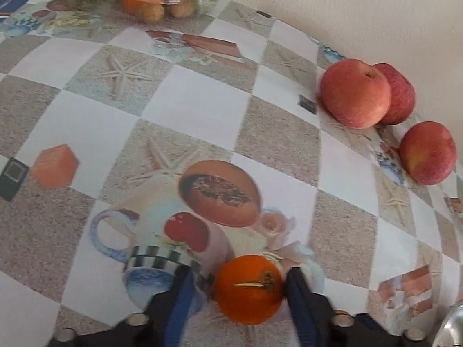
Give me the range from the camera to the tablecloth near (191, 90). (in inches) 6.7 inches.
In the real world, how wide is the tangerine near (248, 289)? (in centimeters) 3.4 centimeters.
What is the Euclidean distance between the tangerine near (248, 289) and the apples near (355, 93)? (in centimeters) 18.6 centimeters.
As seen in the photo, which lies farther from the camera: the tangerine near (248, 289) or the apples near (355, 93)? The apples.
